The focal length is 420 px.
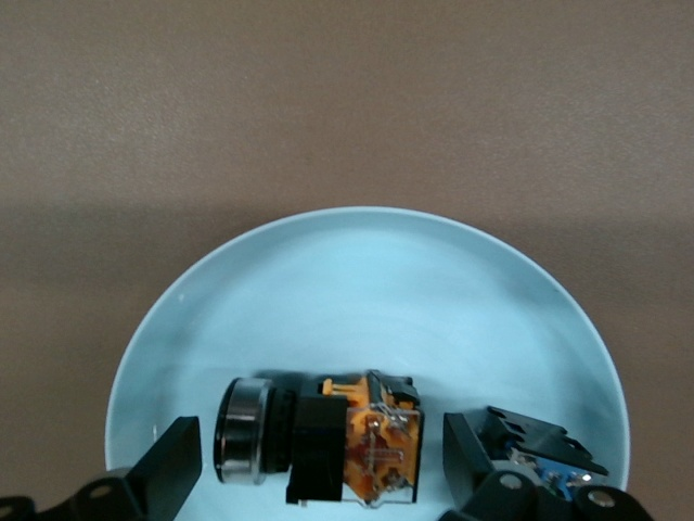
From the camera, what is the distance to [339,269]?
0.504 feet

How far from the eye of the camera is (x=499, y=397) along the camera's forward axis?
0.161 meters

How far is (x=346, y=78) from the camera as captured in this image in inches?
5.75

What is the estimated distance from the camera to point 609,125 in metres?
0.146

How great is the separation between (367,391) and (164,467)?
6.7 centimetres

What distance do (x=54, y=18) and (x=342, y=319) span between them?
5.75 inches

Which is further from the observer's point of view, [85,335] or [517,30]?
[85,335]

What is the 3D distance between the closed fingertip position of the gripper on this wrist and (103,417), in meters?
0.091

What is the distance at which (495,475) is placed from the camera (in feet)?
0.354

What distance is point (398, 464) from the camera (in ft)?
0.453

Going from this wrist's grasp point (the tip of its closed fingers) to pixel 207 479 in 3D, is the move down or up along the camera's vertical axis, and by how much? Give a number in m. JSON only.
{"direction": "down", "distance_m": 0.025}

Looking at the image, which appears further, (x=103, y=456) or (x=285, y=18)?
(x=103, y=456)

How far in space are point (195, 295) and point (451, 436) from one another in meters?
0.098

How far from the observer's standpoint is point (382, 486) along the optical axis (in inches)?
5.47

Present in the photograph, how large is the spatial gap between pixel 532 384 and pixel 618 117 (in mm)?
101

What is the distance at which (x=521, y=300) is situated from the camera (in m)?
0.150

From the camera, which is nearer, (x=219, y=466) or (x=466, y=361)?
(x=219, y=466)

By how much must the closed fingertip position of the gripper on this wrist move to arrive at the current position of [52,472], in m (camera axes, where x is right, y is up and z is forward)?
(-0.114, -0.024, 0.010)

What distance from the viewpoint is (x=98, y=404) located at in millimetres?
169

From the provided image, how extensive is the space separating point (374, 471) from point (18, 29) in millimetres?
195

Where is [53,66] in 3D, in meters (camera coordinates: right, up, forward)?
(-0.105, 0.070, 0.148)

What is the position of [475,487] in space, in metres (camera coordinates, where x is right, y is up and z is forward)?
(0.034, -0.060, 0.113)

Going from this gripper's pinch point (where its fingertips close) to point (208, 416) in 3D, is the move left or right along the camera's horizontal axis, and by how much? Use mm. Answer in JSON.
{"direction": "left", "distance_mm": 46}

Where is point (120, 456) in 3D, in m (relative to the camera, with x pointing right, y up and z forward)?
(-0.084, -0.070, 0.152)

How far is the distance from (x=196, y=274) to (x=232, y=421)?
0.163ft
